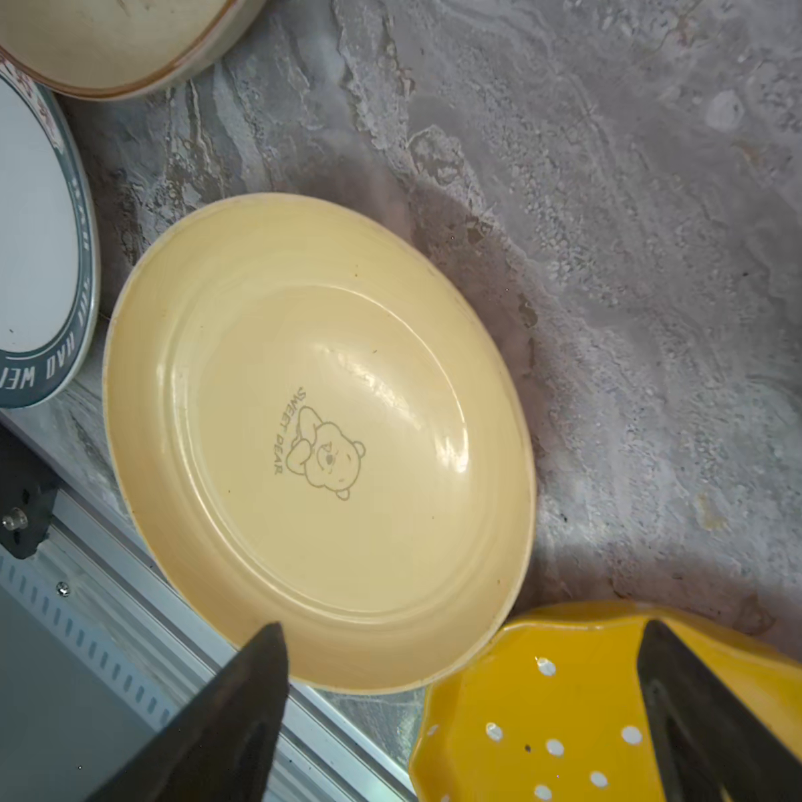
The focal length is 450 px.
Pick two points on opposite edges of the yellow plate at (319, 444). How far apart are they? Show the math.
True size ≈ 19.9 cm
Edge pixels: (206, 207), (433, 678)
Size in pixels = √((433 - 206)² + (678 - 207)²) = 523 px
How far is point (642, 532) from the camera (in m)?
0.18
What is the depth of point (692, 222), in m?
0.15
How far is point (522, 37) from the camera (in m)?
0.15
